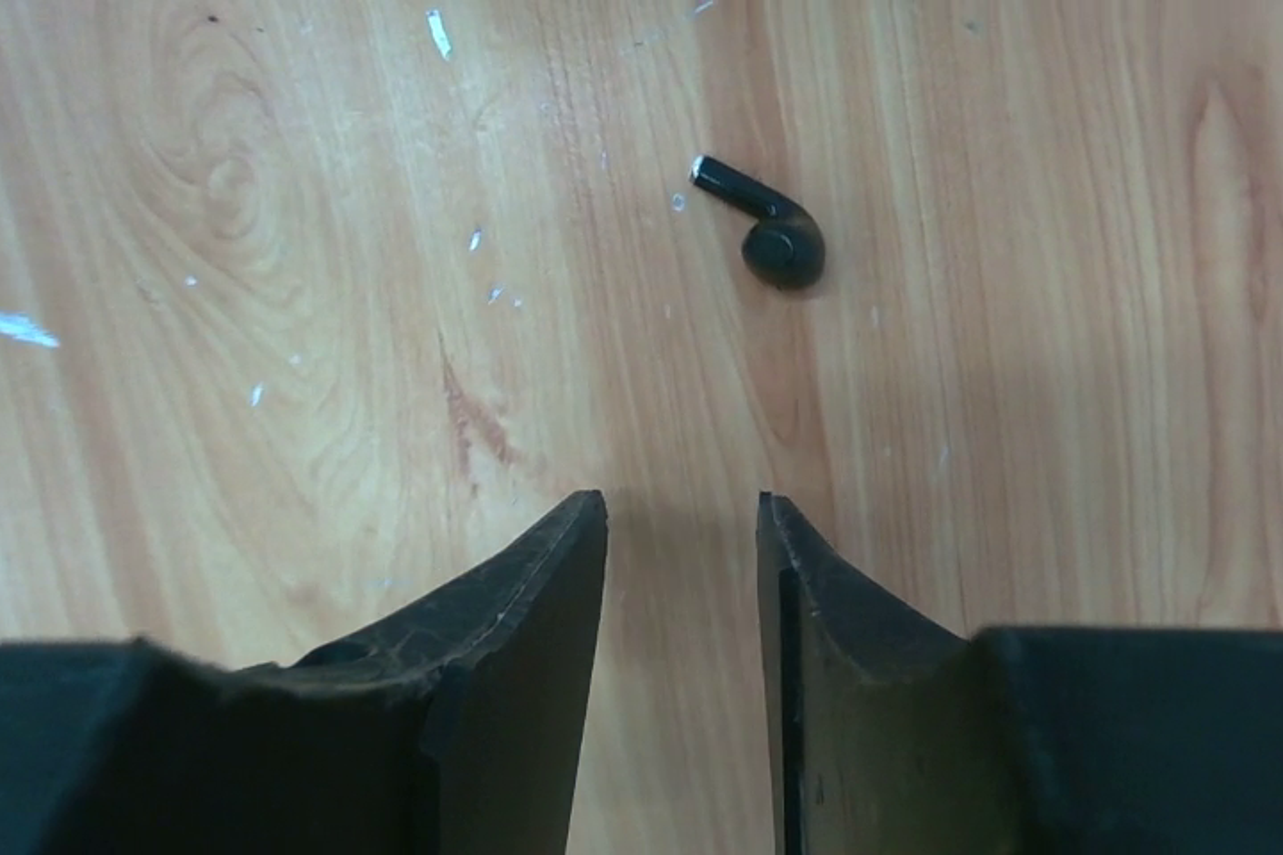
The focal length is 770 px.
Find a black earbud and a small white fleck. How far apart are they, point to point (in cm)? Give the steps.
Black earbud: at (783, 248), depth ≈ 14.6 cm
Small white fleck: at (442, 48), depth ≈ 14.3 cm
Offset across the image ≈ 7.4 cm
Depth offset = 14.6 − 14.3 = 0.3 cm
Distance = √(offset across the image² + depth offset²) = √(7.4² + 0.3²) = 7.4 cm
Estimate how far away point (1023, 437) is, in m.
0.159
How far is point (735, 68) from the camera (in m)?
0.145
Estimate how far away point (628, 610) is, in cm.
16.3
